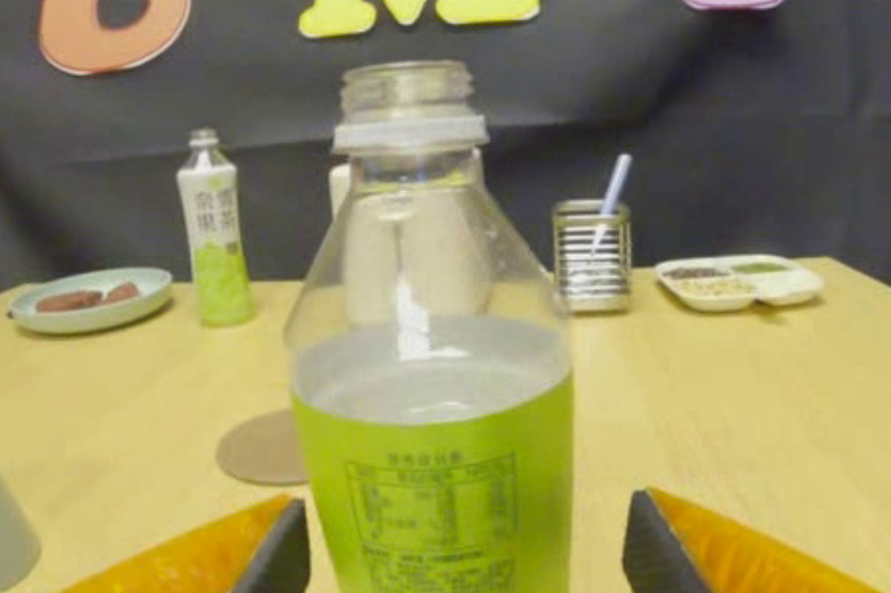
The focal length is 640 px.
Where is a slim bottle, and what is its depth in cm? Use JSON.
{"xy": [427, 322], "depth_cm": 12.4}
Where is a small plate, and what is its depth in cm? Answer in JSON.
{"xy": [74, 322], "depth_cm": 58.9}
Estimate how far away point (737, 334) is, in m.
0.524
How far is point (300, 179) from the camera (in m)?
0.853
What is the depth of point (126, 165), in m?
0.843
